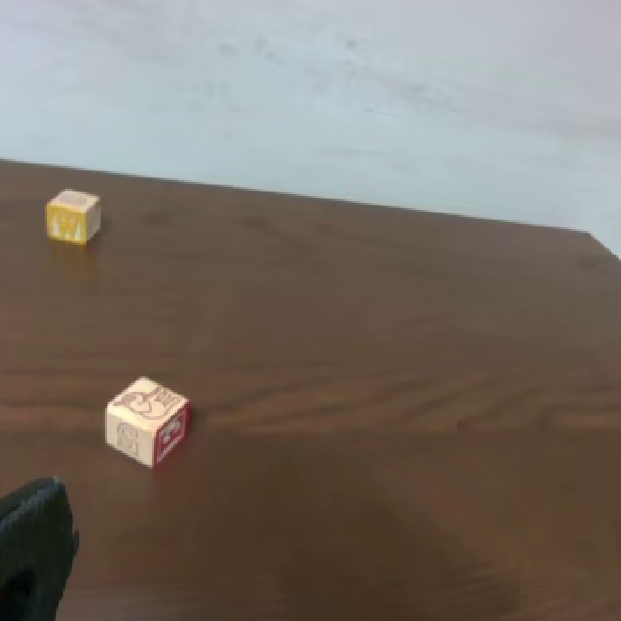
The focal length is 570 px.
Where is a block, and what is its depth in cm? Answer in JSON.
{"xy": [147, 410], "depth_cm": 28.8}
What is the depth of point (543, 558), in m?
0.308
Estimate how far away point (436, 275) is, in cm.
55.9
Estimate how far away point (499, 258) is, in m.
0.629
